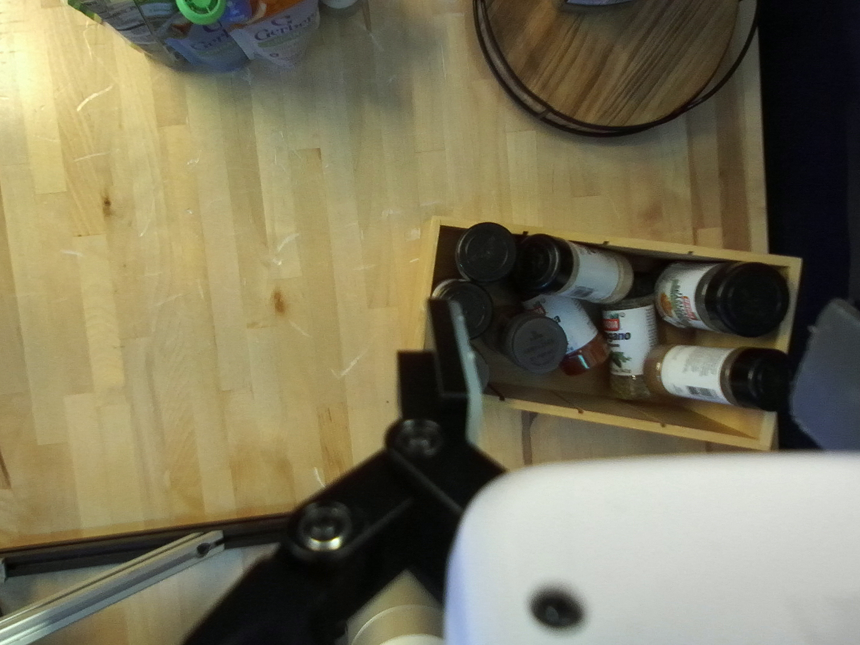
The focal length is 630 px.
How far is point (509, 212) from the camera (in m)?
0.578
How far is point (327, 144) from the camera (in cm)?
56.5
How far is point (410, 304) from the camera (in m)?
0.580
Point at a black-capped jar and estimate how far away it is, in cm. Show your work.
Position in the image: (717, 296)
Endpoints: (656, 298), (789, 300)
Size in the image = √((789 − 656)² + (300 − 298)²) = 133 px
Actual size ≈ 10.0 cm
Distance from the camera = focal length × actual size / size in the image = 630 × 10.0 / 133 = 47.4 cm
